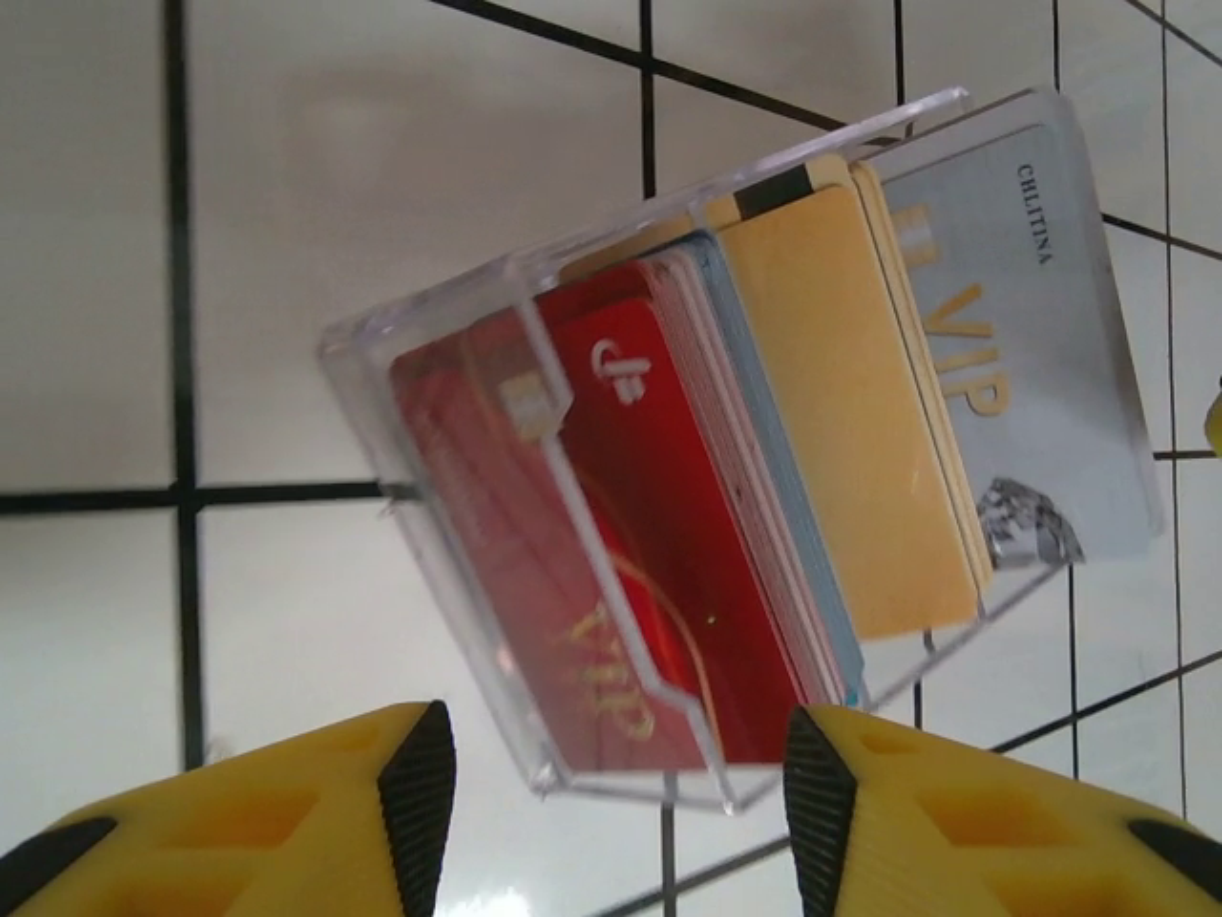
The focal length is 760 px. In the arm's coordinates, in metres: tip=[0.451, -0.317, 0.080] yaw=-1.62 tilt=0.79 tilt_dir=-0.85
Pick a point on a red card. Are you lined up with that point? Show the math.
Red card: pixel (631, 535)
Going straight down, the gripper lands at: (418, 652)
Gap right in the image ≈ 0.019 m
Gap up in the image ≈ 0.024 m
Image right, in the arm's axes = (cos(yaw), sin(yaw)) = (cos(-1.62), sin(-1.62)) = (-0.049, -0.999)
Image up, in the arm's axes = (-sin(yaw), cos(yaw)) = (0.999, -0.049)
Move = gap right × image right + gap up × image up = 0.019 × (-0.049, -0.999) + 0.024 × (0.999, -0.049) = (0.023, -0.020) m
Goal = tip + move = (0.451, -0.317) + (0.023, -0.020) = (0.474, -0.337) m
Length of the move = √(0.023² + (-0.020)²) = 0.030 m
Lined up (within 0.02 m)? 0.030 ≥ 0.02, so no
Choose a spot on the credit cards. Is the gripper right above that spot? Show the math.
Credit cards: pixel (764, 478)
Going straight down, the gripper lands at: (418, 652)
Gap right in the image ≈ 0.036 m
Gap up in the image ≈ 0.033 m
Image right, in the arm's axes = (cos(yaw), sin(yaw)) = (cos(-1.62), sin(-1.62)) = (-0.049, -0.999)
Image up, in the arm's axes = (-sin(yaw), cos(yaw)) = (0.999, -0.049)
Move = gap right × image right + gap up × image up = 0.036 × (-0.049, -0.999) + 0.033 × (0.999, -0.049) = (0.031, -0.038) m
Goal = tip + move = (0.451, -0.317) + (0.031, -0.038) = (0.482, -0.355) m
Length of the move = √(0.031² + (-0.038)²) = 0.049 m
Lined up (within 0.02 m)? 0.049 ≥ 0.02, so no
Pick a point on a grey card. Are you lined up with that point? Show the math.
Grey card: pixel (1030, 325)
Going straight down, the gripper lands at: (418, 652)
Gap right in the image ≈ 0.090 m
Gap up in the image ≈ 0.063 m
Image right, in the arm's axes = (cos(yaw), sin(yaw)) = (cos(-1.62), sin(-1.62)) = (-0.049, -0.999)
Image up, in the arm's axes = (-sin(yaw), cos(yaw)) = (0.999, -0.049)
Move = gap right × image right + gap up × image up = 0.090 × (-0.049, -0.999) + 0.063 × (0.999, -0.049) = (0.059, -0.093) m
Goal = tip + move = (0.451, -0.317) + (0.059, -0.093) = (0.510, -0.410) m
Length of the move = √(0.059² + (-0.093)²) = 0.110 m
Lined up (within 0.02 m)? 0.110 ≥ 0.02, so no
